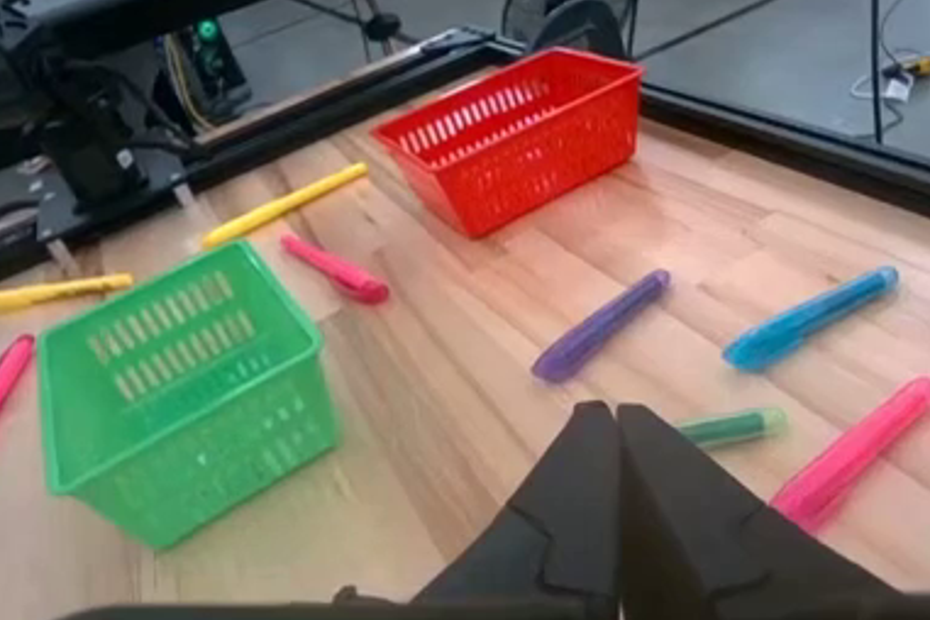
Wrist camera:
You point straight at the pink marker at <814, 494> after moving 8.1 cm right and 9.4 cm down.
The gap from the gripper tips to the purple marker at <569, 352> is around 24.8 cm.
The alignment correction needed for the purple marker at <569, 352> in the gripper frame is 0.4 cm right and 9.0 cm down.
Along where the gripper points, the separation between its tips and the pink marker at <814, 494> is 12.6 cm.
